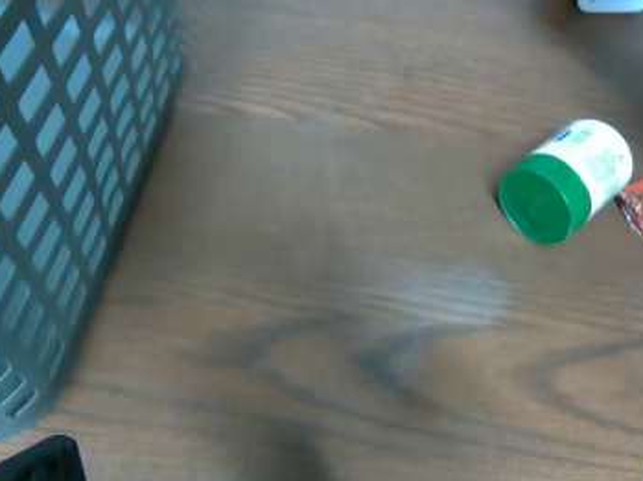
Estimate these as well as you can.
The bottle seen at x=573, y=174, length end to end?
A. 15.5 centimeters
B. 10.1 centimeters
B
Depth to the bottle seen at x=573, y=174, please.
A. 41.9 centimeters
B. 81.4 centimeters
A
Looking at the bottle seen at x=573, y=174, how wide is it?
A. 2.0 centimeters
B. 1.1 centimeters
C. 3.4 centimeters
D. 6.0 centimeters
D
